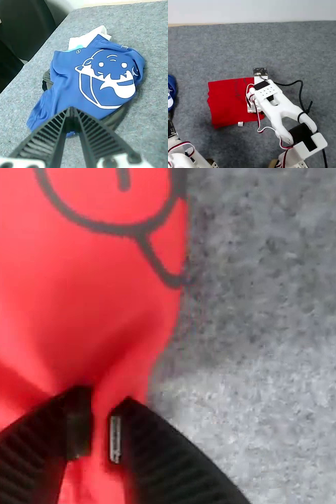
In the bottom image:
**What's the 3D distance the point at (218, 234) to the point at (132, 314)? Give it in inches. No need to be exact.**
1 inch

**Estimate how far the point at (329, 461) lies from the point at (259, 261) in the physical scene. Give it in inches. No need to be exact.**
3 inches

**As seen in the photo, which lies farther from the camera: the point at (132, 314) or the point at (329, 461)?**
the point at (329, 461)

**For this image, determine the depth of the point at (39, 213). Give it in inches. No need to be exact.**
4 inches

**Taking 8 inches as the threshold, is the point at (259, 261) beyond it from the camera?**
no

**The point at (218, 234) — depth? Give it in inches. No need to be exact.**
4 inches

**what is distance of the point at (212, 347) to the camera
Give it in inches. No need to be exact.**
5 inches

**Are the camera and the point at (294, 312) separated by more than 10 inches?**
no

